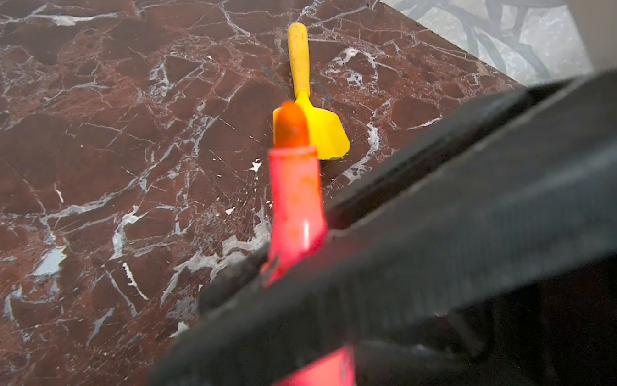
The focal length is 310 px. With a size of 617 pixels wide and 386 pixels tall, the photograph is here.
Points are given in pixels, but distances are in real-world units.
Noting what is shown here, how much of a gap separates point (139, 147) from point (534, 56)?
58.3 cm

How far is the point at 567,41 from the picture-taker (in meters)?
0.44

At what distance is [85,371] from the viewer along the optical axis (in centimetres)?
18.9

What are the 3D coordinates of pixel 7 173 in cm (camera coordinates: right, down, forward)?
(-23.1, -1.4, 25.4)

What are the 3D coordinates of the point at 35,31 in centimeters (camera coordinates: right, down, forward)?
(-29.5, -16.4, 35.3)

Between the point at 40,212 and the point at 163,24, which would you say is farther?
the point at 163,24

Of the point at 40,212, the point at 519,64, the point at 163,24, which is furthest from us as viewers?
the point at 519,64

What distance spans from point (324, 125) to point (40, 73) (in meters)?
0.28

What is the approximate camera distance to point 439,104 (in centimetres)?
38.7

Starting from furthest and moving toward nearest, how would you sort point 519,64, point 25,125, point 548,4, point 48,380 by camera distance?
point 519,64
point 548,4
point 25,125
point 48,380

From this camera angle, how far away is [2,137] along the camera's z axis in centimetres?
27.2

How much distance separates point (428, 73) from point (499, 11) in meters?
0.20

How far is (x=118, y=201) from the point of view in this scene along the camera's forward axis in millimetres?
252

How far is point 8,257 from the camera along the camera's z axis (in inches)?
8.64

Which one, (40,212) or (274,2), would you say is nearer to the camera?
(40,212)

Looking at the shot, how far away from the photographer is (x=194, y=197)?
10.36 inches

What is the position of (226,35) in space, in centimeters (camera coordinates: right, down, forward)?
(-10.4, -19.0, 40.3)

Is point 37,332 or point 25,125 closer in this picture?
point 37,332

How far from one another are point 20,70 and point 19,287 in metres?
0.22

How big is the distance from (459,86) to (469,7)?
198 mm

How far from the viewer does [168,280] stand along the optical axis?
0.733 feet

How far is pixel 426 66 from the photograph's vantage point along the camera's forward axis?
43.4 cm

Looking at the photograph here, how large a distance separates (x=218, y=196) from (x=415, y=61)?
339mm
